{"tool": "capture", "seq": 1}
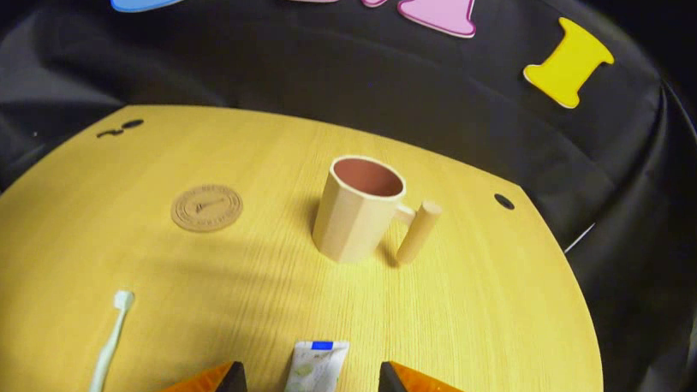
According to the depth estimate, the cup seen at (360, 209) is 242 mm from the camera.
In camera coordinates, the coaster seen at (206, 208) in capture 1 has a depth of 301 mm.
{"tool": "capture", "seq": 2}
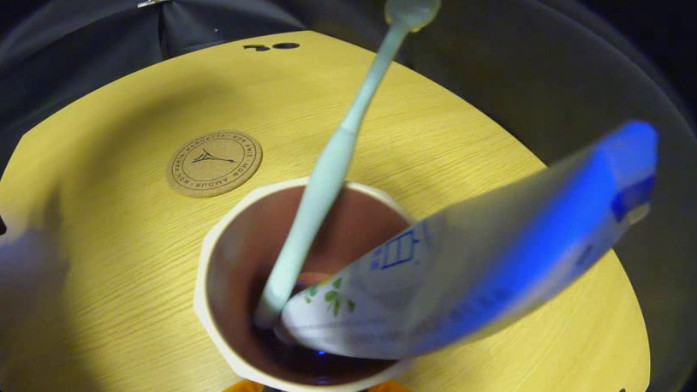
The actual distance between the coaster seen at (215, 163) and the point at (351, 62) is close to 323 mm.
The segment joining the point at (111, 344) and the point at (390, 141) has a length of 320 mm.
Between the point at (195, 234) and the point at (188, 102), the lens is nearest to the point at (195, 234).
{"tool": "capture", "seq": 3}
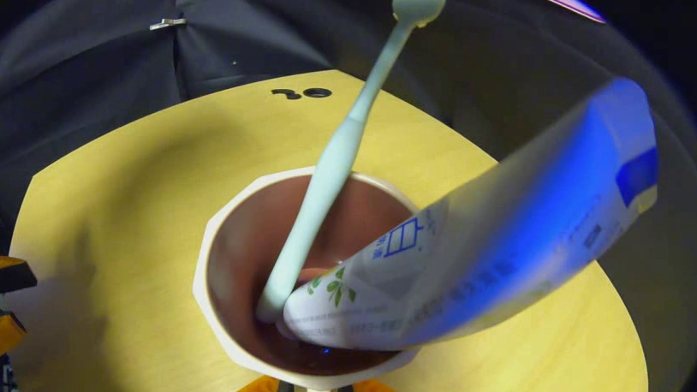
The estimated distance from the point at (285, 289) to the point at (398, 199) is 61 mm.
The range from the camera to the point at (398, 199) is 109 mm.
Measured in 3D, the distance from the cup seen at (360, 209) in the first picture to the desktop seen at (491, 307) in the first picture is 223 mm.
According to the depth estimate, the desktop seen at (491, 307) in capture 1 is 284 mm from the camera.
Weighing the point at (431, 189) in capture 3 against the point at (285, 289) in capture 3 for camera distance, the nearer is the point at (285, 289) in capture 3.
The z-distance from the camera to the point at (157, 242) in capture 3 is 234 mm.
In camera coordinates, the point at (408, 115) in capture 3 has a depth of 451 mm.
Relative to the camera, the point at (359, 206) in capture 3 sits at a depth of 120 mm.
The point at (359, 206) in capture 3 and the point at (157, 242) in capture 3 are 238 mm apart.
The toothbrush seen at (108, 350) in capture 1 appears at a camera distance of 122 mm.
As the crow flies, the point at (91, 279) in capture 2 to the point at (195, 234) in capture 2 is 112 mm.
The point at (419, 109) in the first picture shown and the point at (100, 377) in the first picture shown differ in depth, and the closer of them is the point at (100, 377) in the first picture shown.
